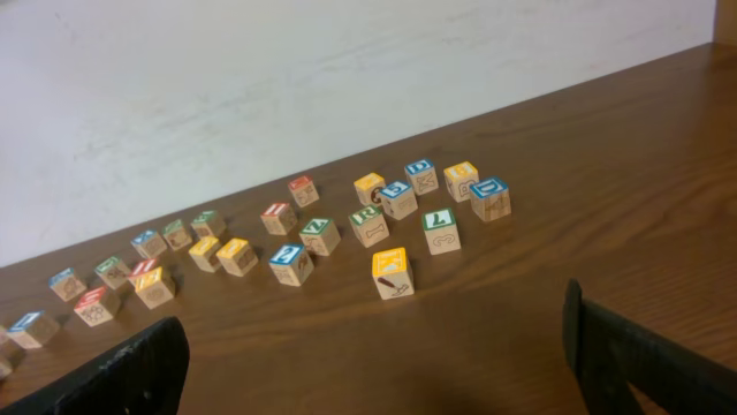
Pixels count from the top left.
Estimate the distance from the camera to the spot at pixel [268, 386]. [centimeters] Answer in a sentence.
It's about 29.4 cm away.
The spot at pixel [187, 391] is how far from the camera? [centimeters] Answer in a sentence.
The spot at pixel [187, 391] sits about 31.4 cm away.
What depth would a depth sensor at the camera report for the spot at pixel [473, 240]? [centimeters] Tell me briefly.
Close to 36.6 cm.
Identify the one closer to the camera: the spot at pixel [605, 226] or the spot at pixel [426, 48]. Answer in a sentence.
Pretty sure it's the spot at pixel [605, 226].
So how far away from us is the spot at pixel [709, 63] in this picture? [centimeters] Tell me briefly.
Depth: 52.5 cm.
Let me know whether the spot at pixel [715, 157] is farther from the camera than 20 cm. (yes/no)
yes
